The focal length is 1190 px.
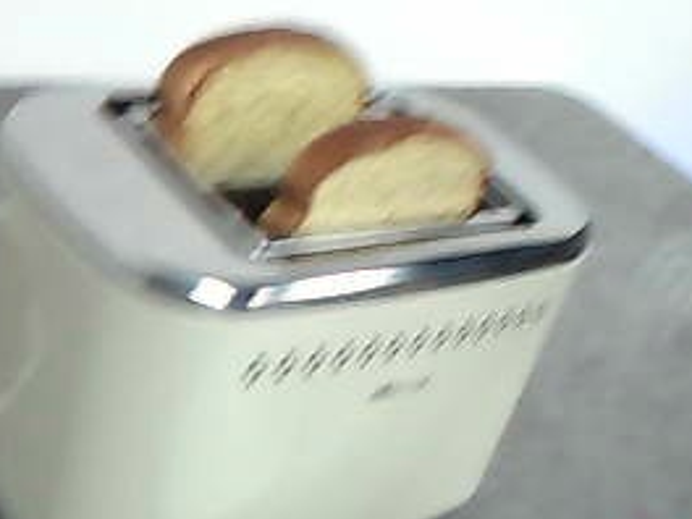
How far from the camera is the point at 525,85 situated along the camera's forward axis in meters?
1.263

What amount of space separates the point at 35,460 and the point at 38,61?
1.672 feet

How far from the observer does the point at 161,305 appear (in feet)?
1.371

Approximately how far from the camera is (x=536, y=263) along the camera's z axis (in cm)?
51.2

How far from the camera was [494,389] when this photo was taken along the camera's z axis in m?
0.548

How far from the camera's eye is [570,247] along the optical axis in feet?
1.730

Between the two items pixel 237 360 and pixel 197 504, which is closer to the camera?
pixel 237 360

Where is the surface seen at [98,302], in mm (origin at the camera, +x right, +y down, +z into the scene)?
(-87, 16, 430)

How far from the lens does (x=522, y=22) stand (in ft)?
3.978

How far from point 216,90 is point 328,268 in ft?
0.325

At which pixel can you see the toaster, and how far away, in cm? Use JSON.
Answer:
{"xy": [255, 397], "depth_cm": 44.8}

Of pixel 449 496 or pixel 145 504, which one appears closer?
pixel 145 504

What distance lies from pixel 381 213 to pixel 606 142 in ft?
2.474

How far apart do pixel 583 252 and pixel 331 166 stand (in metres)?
0.145

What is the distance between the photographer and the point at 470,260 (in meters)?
0.485

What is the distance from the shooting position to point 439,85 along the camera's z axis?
1192 mm

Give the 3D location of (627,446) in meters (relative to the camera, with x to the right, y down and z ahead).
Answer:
(0.177, 0.117, 0.730)
